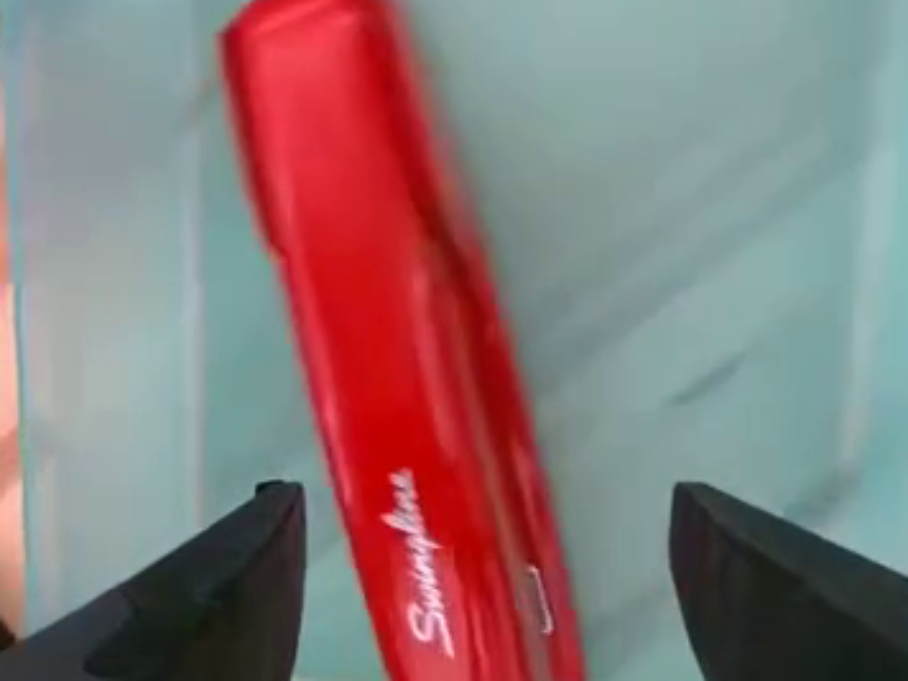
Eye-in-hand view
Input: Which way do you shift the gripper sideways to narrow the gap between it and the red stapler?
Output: Left
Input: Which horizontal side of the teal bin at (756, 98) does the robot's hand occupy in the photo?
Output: Left
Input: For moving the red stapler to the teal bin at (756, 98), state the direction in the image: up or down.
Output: Up
